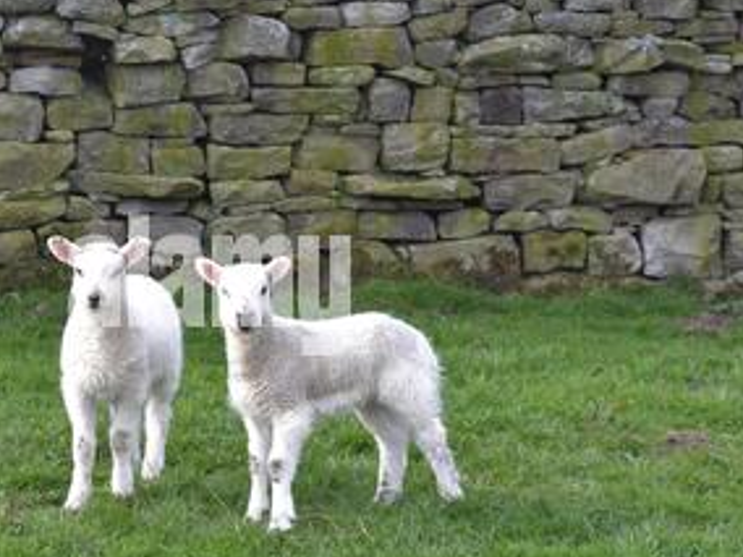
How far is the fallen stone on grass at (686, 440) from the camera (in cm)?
978.1
